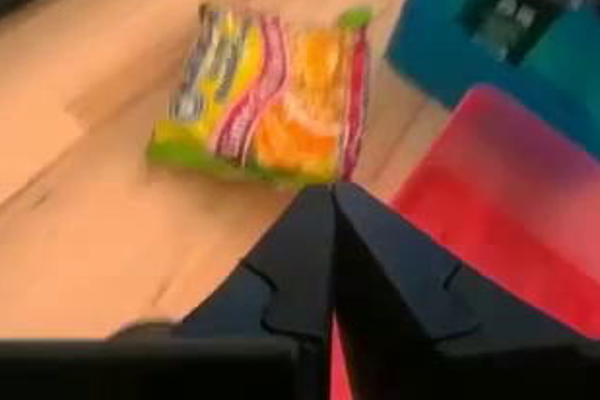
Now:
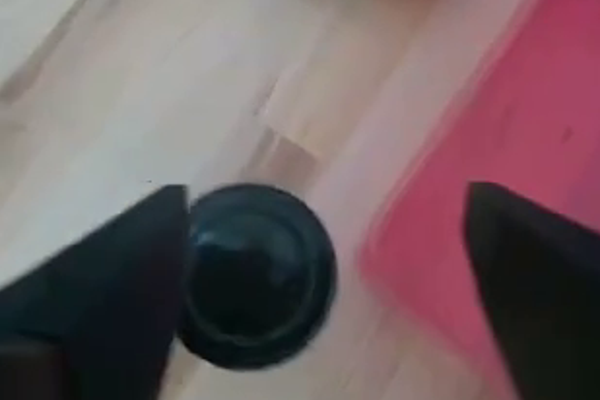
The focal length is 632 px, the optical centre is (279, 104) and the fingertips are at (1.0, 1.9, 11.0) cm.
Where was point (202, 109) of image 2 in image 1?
[109, 295]
